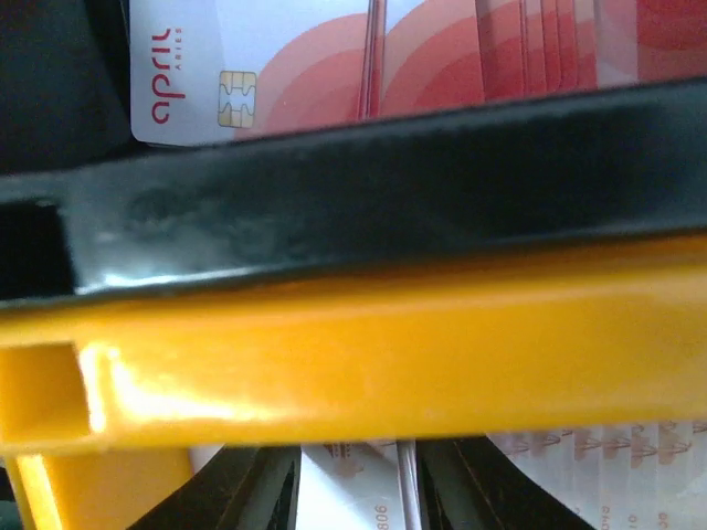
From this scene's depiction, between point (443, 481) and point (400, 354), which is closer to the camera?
point (400, 354)

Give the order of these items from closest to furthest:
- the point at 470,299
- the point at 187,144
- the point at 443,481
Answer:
the point at 470,299 → the point at 443,481 → the point at 187,144

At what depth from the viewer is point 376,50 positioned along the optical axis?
8.8cm

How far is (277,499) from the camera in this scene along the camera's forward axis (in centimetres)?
8.2

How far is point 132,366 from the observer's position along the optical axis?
1.14 inches

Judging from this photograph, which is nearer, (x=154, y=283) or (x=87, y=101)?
(x=154, y=283)

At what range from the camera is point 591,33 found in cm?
8.5

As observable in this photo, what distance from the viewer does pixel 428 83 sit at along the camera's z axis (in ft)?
0.29

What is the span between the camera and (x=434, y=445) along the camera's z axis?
0.269 feet

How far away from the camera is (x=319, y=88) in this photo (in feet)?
0.30

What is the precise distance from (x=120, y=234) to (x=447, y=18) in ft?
0.27

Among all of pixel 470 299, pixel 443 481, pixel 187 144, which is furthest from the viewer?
pixel 187 144

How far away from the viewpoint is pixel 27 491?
74 millimetres

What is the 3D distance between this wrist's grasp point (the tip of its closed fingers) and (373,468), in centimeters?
2.3

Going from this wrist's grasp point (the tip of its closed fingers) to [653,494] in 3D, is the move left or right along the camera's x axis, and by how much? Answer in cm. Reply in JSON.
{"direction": "right", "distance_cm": 6.6}

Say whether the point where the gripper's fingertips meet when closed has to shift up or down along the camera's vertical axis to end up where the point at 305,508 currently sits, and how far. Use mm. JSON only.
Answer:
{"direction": "down", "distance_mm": 30}

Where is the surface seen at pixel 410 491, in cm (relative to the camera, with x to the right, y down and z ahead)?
(1.4, 5.7, 10.9)

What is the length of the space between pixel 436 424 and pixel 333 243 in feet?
0.05

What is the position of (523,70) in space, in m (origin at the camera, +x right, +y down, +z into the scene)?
(0.034, -0.040, 0.087)

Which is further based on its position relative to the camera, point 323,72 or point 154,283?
point 323,72

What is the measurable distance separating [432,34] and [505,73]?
0.02 m

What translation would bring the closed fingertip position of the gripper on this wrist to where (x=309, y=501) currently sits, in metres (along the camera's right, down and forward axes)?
(-0.012, 0.028, 0.015)

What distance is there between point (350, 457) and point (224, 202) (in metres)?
0.10

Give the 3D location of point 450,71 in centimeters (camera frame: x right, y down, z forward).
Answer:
(1.9, -4.0, 8.7)

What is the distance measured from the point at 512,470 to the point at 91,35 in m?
0.11

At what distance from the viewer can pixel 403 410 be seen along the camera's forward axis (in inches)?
1.14
